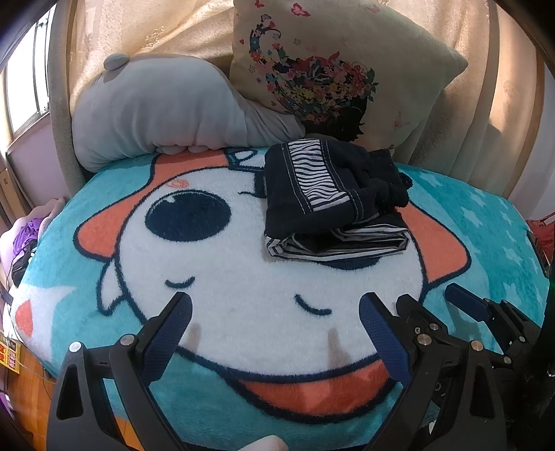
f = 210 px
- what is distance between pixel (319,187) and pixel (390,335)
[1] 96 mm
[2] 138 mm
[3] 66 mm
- [2] 138 mm
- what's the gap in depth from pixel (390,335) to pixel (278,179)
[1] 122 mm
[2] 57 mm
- [1] 122 mm
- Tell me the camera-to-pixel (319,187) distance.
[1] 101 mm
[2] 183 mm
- [2] 183 mm
